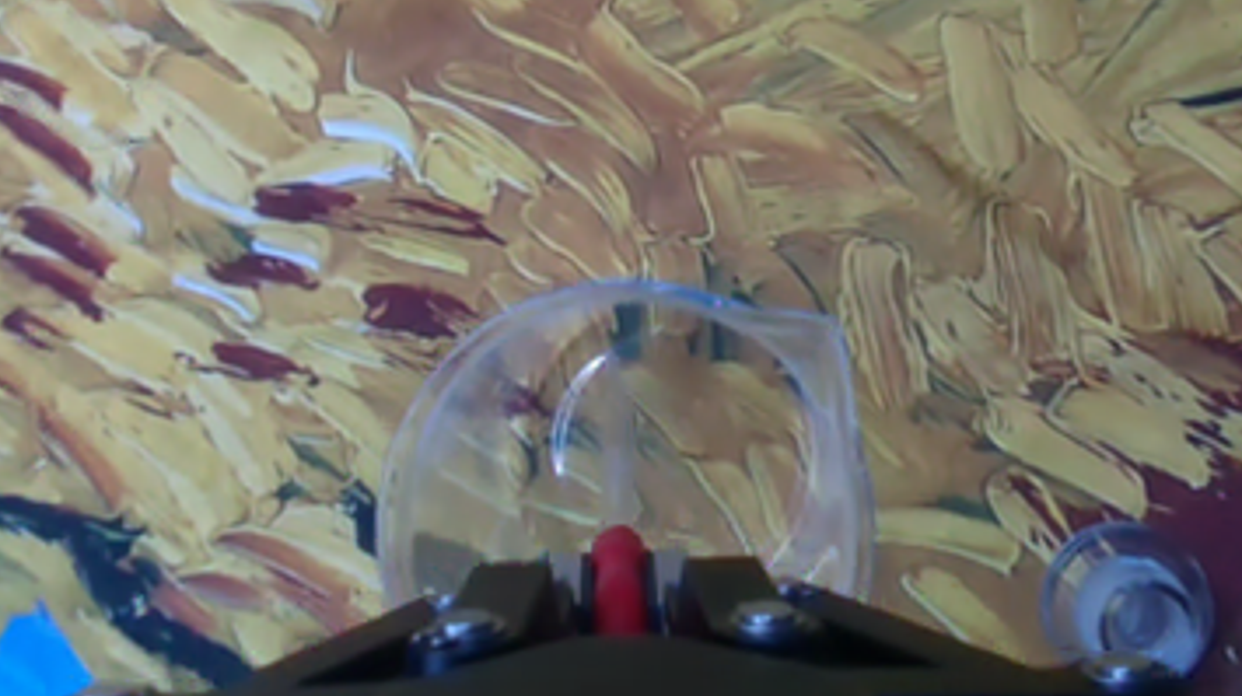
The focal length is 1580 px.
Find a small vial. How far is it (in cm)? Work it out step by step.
Location: (1128, 603)
Endpoints: (1044, 582), (1213, 606)
Size in the image = √((1213 - 1044)² + (606 - 582)²) = 171 px
Actual size ≈ 3.8 cm
Distance = focal length · actual size / size in the image = 1580 · 3.8 / 171 = 35.1 cm
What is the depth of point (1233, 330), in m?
0.367
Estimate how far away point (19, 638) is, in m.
0.387
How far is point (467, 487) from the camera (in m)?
0.378
